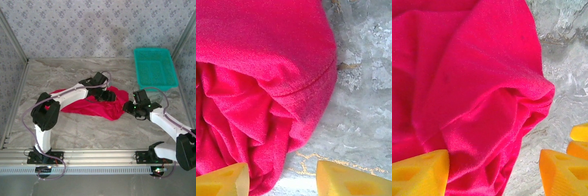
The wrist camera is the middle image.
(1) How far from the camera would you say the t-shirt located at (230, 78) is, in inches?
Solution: 5.0 inches
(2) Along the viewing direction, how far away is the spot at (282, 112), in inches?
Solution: 5.3 inches
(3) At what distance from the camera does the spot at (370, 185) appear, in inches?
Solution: 2.8 inches
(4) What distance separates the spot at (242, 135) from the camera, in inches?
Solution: 5.9 inches
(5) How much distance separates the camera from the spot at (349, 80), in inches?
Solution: 5.6 inches
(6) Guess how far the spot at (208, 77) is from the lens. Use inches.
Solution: 5.0 inches
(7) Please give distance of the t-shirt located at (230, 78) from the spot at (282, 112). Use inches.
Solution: 1.7 inches
